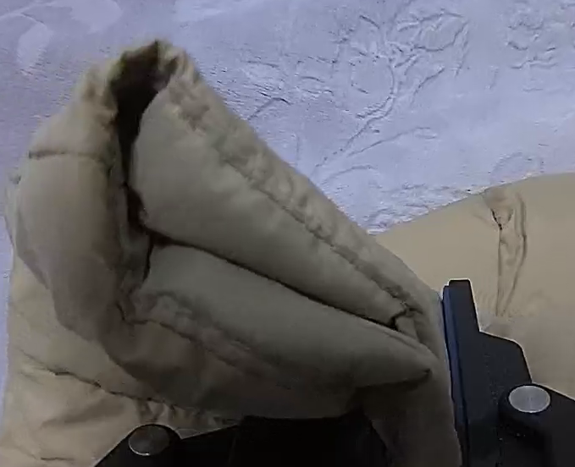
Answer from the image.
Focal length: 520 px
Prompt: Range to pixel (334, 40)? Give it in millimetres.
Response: 208 millimetres

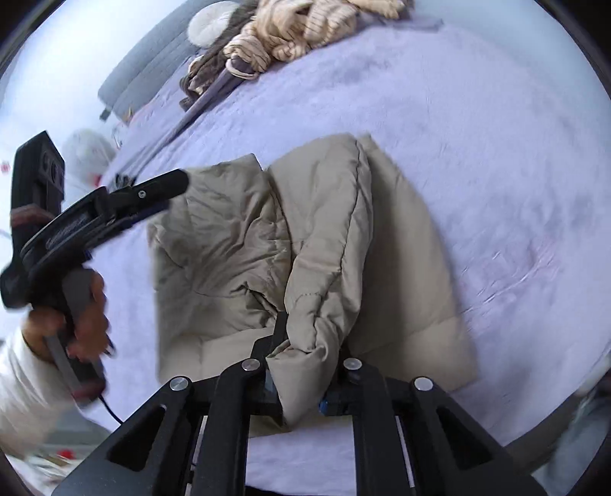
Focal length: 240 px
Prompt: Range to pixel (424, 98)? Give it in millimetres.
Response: 269 millimetres

